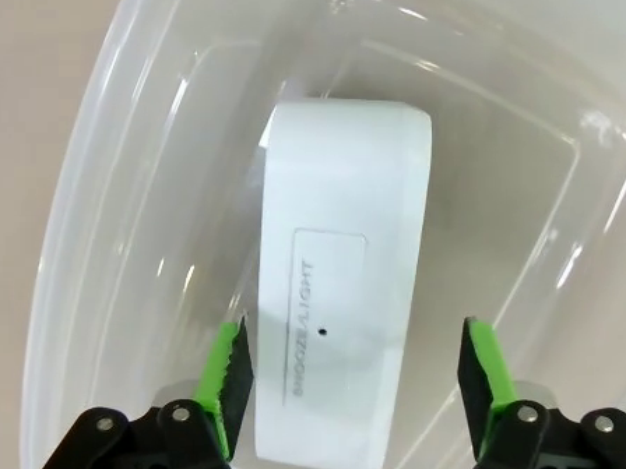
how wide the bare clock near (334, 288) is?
0.047 meters
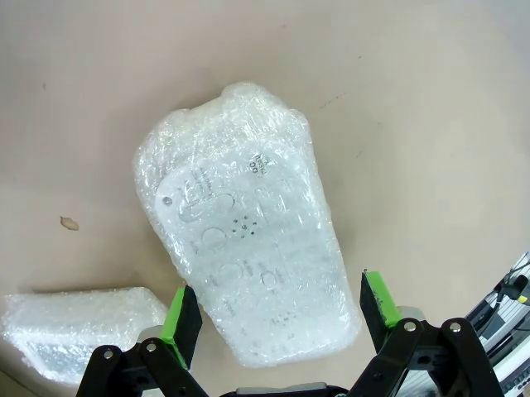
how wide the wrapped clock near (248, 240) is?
0.078 meters
